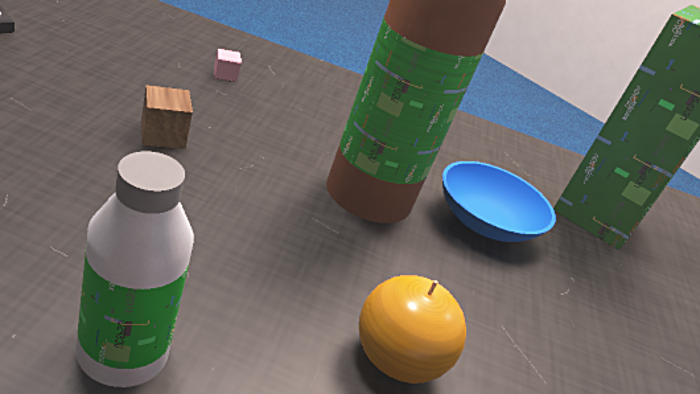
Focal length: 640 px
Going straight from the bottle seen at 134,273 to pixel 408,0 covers 26.2 centimeters.
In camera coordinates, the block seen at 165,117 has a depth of 49.6 centimeters.
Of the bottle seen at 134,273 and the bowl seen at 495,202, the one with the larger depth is the bowl.
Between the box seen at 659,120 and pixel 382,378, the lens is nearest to pixel 382,378.
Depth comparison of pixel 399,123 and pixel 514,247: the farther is pixel 514,247.
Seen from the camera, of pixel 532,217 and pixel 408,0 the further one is pixel 532,217.
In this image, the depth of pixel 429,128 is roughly 47.5 centimeters.
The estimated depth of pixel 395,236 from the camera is 51.4 centimeters.
